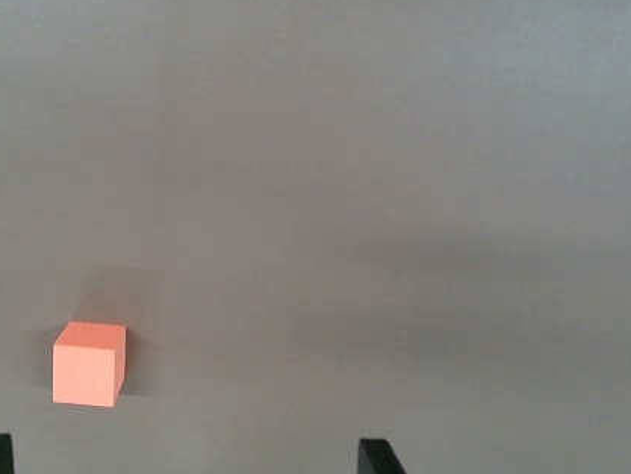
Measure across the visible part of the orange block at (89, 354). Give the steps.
Physical size ≈ 8.3 cm
Edge pixels: (89, 323), (89, 405)
Size in the image = 405 - 323 = 82 px
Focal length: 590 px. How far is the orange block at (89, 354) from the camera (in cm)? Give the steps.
Depth = focal length · physical size / size in the image = 590 · 8.3 / 82 = 59.7 cm
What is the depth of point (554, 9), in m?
0.540
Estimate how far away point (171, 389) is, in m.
0.644
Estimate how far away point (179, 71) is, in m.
0.555
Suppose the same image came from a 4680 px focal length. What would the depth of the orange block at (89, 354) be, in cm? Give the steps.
Depth = focal length · physical size / size in the image = 4680 · 8.3 / 82 = 473.7 cm
